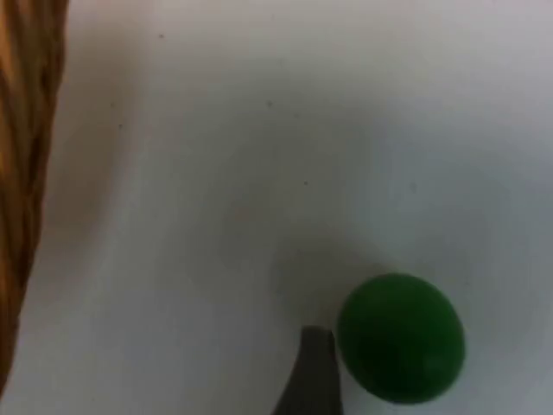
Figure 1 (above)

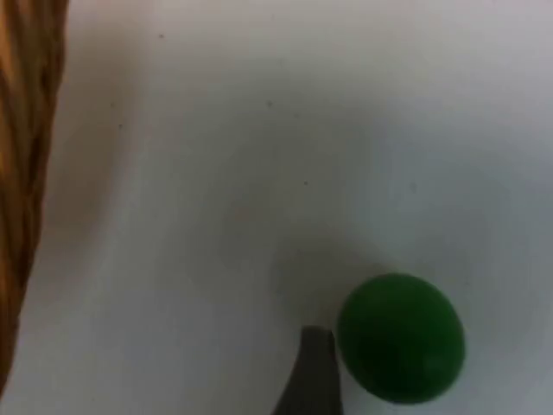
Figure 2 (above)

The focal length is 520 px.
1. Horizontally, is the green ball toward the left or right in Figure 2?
Right.
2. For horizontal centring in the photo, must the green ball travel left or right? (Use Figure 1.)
Left.
